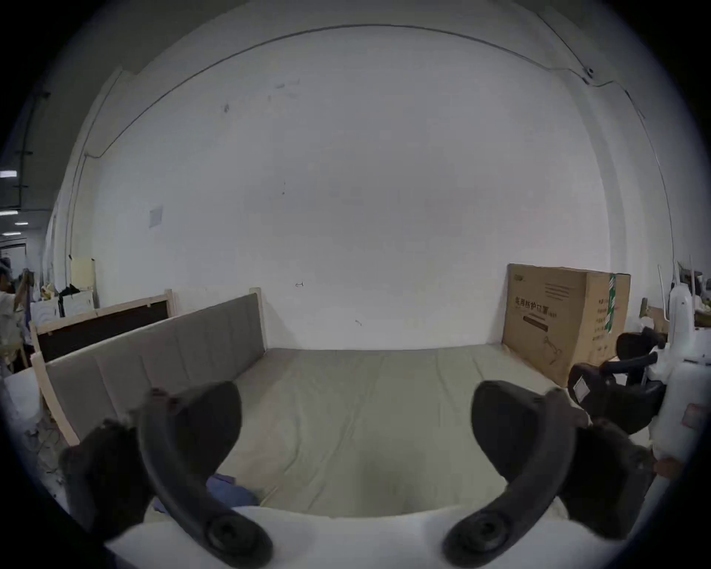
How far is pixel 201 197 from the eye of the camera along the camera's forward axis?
44.79 inches

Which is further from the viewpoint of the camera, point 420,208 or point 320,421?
point 420,208

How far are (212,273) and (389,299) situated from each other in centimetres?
116.1

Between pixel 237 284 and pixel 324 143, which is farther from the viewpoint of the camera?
pixel 237 284

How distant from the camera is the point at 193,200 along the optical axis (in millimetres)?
1143

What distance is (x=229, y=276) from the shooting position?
120.1 centimetres

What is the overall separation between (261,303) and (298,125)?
1.149 metres

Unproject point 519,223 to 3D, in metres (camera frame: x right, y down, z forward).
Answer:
(1.015, -0.383, 1.017)

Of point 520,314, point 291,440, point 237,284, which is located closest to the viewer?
point 291,440

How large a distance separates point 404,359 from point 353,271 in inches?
21.38

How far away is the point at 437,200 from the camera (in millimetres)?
1056

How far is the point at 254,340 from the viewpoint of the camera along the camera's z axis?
1.068 m

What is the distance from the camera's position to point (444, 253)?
1.093 m

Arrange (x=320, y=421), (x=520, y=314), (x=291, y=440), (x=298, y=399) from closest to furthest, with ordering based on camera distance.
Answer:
(x=291, y=440) → (x=320, y=421) → (x=298, y=399) → (x=520, y=314)

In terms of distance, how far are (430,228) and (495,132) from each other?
865mm

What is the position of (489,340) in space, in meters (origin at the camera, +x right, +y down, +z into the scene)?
(0.841, 0.349, 1.129)

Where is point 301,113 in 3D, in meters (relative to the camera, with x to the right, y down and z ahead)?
(-0.351, -1.115, 1.039)

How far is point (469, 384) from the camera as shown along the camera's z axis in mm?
739

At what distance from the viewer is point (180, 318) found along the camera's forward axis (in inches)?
22.67

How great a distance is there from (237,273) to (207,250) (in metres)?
0.298

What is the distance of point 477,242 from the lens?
106.6cm

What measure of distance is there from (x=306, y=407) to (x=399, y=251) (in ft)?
2.853
